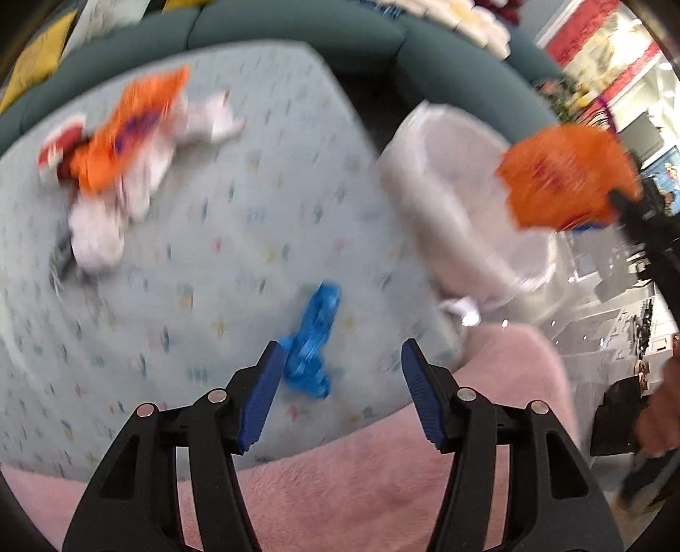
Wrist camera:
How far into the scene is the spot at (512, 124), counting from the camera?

46.6cm

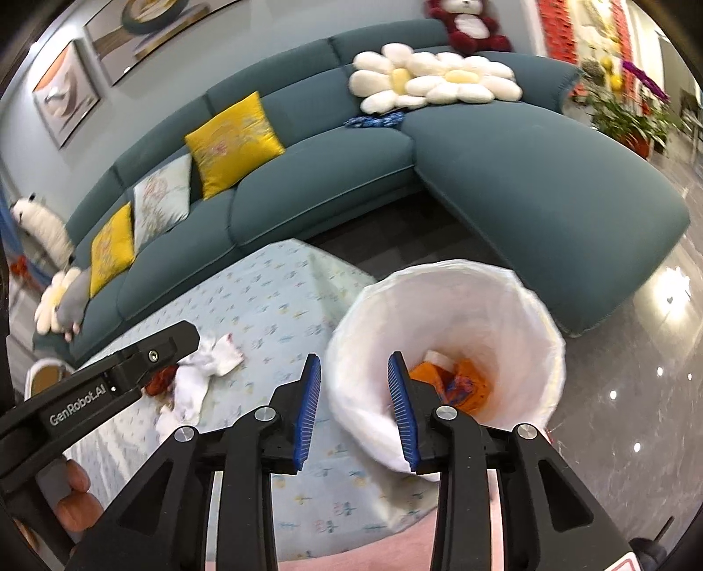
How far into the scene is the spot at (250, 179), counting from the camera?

98.6cm

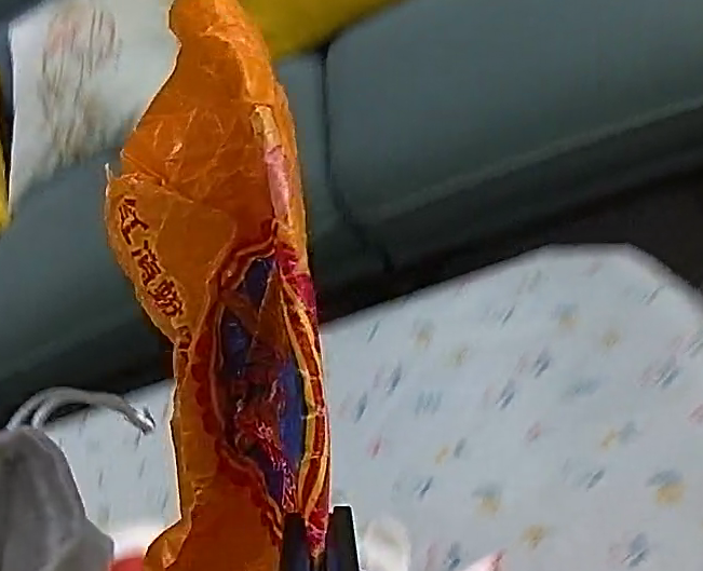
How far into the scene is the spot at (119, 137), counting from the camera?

105.7cm

